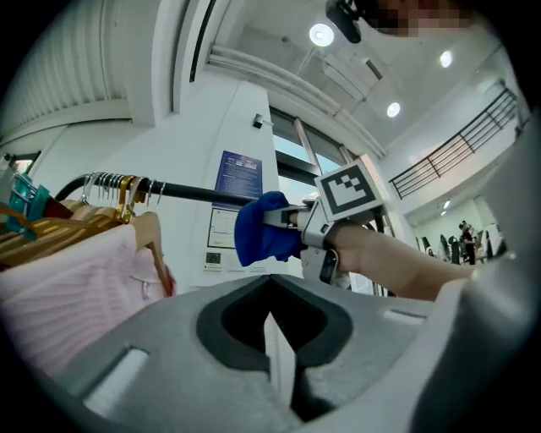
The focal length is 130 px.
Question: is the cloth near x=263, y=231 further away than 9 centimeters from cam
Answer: Yes

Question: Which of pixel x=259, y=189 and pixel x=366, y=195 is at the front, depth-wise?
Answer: Pixel x=366, y=195

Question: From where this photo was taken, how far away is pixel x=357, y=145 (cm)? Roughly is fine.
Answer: 328 centimeters

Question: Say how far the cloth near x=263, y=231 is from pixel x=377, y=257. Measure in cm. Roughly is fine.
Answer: 18 centimeters

